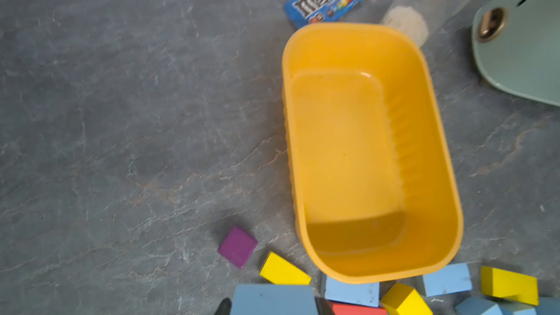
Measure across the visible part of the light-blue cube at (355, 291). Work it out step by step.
True size ≈ 6.3 cm
Edges: (322, 287), (379, 295)
Size in pixels = sqrt((379 - 322)^2 + (295 - 287)^2) = 58 px
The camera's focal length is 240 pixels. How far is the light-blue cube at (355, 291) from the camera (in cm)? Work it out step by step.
Distance = focal length * true size / size in pixels = 240 * 6.3 / 58 = 26.1 cm
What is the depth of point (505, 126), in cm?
34.5
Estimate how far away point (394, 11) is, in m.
0.291
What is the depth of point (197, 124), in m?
0.277
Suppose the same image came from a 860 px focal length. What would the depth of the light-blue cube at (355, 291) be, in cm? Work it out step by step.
Distance = focal length * true size / size in pixels = 860 * 6.3 / 58 = 93.4 cm
